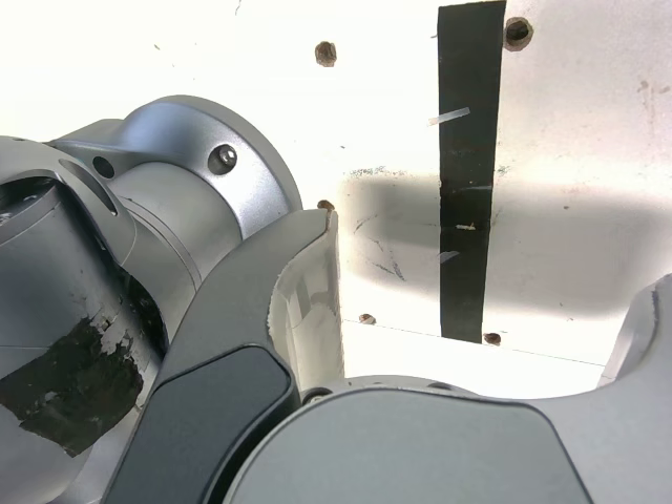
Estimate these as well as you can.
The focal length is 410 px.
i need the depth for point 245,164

17.9 cm from the camera.

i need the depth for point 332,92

15.9 cm from the camera.

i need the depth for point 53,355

11.4 cm from the camera.

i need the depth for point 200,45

16.8 cm from the camera.

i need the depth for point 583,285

16.8 cm from the camera.

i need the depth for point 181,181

17.5 cm from the camera.

